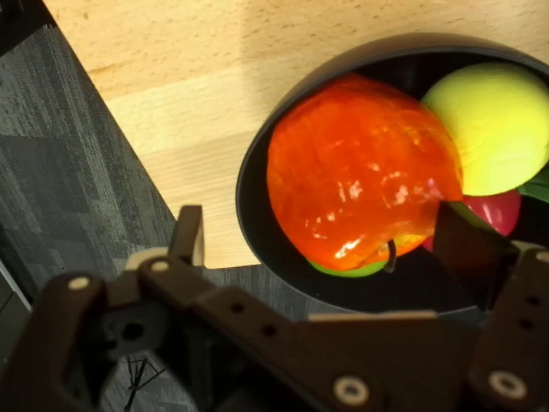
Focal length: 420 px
Prompt: What's the length of the vector from the big orange-red fruit at (360,166) to the point at (221,167)?
Response: Straight line: 0.150 metres.

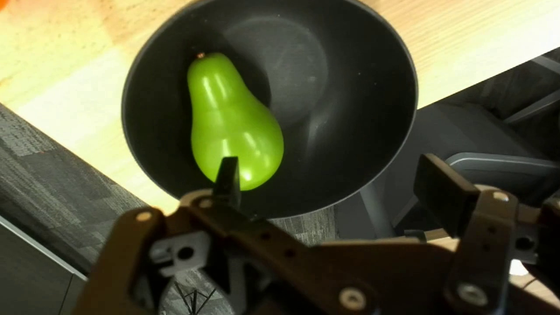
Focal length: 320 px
Prompt: What's the length of the vector from the point at (223,13) to the black bowl at (358,78)?
Response: Straight line: 0.096 metres.

